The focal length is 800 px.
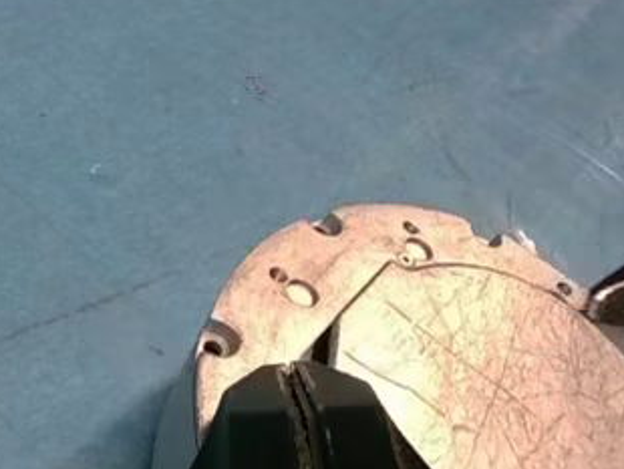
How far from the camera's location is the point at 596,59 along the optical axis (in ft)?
1.079

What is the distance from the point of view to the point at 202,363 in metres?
0.109

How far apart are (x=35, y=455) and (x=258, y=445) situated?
2.94 inches

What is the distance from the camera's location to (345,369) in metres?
0.111

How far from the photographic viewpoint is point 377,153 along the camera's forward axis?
0.231 meters

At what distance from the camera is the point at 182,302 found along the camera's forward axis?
0.168 meters

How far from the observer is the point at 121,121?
0.196 meters

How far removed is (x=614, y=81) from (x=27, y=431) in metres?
0.266

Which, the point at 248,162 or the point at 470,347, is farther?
the point at 248,162

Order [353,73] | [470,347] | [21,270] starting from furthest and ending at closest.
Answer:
[353,73]
[21,270]
[470,347]

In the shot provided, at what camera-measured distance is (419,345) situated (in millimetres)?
120

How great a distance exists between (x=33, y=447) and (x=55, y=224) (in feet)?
0.173

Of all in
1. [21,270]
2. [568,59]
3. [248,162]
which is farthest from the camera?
[568,59]

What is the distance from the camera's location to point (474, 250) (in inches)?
5.50

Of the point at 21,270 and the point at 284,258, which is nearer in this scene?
the point at 284,258

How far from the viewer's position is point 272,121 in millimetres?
221

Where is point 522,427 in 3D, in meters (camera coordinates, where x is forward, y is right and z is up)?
(0.116, 0.030, -0.028)

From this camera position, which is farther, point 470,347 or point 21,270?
point 21,270

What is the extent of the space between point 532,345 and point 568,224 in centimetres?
12.4

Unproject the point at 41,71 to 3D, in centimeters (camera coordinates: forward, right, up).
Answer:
(19.6, -6.8, 4.1)

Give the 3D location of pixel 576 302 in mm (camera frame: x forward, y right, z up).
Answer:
(146, 46, -12)
